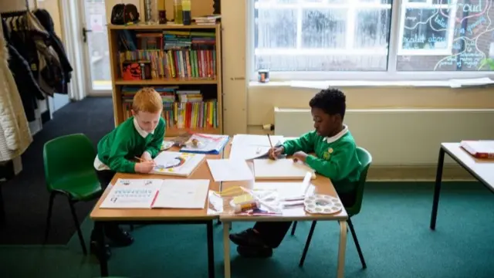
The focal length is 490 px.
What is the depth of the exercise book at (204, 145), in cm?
284.8
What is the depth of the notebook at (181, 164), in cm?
254.1
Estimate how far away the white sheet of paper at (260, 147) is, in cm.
280.9
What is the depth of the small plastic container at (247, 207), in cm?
201.2
